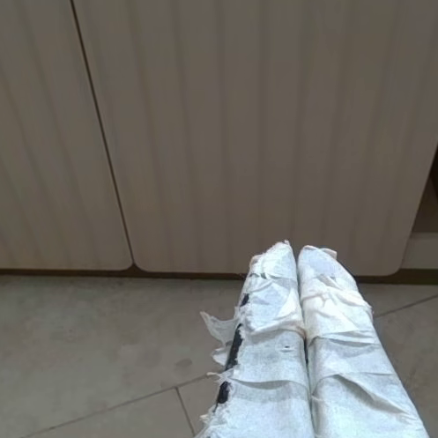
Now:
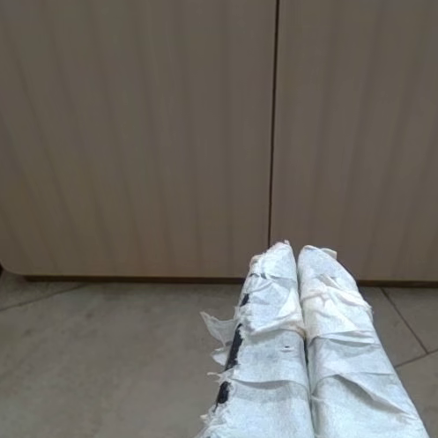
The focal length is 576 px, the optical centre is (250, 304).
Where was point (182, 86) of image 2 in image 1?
[1, 79]
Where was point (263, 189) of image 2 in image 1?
[108, 182]
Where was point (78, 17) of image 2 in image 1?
out of view
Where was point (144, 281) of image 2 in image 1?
[25, 273]
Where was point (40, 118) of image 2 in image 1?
out of view
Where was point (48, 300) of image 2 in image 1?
out of view
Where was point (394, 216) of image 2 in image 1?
[243, 209]
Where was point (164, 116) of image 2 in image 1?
out of view
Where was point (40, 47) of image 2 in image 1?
out of view
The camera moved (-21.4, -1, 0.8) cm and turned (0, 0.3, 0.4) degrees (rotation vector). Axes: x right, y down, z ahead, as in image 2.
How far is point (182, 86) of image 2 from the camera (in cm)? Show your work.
Same point in image 1: (1, 79)
Lens distortion: small
With the camera's turn undone = (1, 79) rotated by (0, -0.3, -0.4) degrees = (-4, 80)
Parallax in x = -4 - 182 = -186 px
Pixels from centre = -4 - 250 = -254 px
Depth = (focal length * move right - pixels from centre * move ahead) / parallax = (576 * (-21.4) - (-254) * 0.8) / (-186) = (-12326.4 - (-203.2)) / (-186) = -12123.2 / (-186) = 65.2 cm
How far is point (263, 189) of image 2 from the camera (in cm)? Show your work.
Same point in image 1: (108, 182)
Lens distortion: small
With the camera's turn undone = (108, 182) rotated by (0, -0.3, -0.4) degrees = (104, 183)
Parallax in x = 104 - 263 = -159 px
Pixels from centre = 104 - 250 = -146 px
Depth = (focal length * move right - pixels from centre * move ahead) / parallax = (576 * (-21.4) - (-146) * 0.8) / (-159) = (-12326.4 - (-116.8)) / (-159) = -12209.6 / (-159) = 76.8 cm
